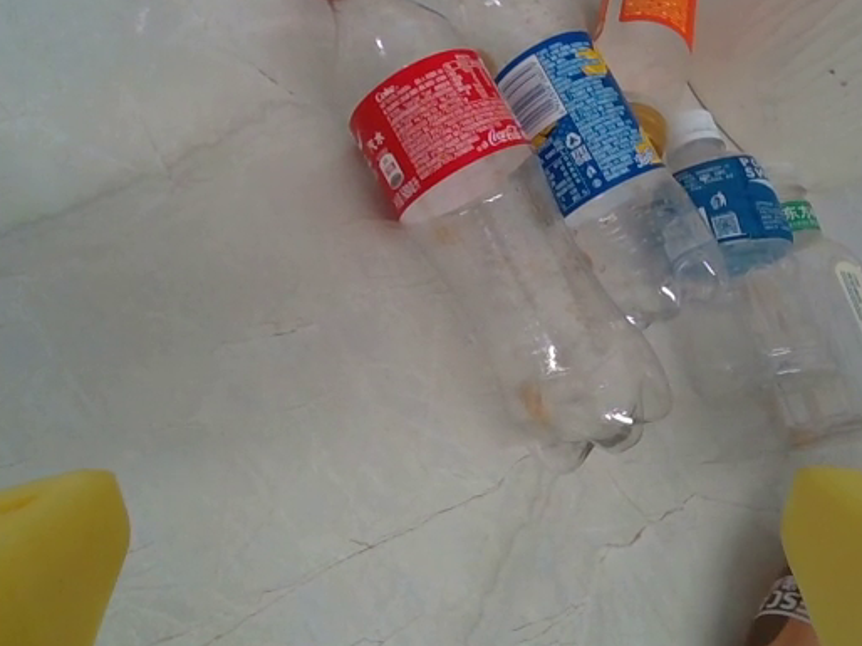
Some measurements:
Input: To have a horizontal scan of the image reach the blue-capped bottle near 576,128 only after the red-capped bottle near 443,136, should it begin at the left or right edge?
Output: left
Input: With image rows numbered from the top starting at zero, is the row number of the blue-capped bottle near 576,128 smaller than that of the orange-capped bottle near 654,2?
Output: no
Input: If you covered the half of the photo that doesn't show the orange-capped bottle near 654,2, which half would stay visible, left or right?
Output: right
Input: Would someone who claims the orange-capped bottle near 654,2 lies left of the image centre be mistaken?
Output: yes
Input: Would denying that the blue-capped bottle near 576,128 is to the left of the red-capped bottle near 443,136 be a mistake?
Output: no
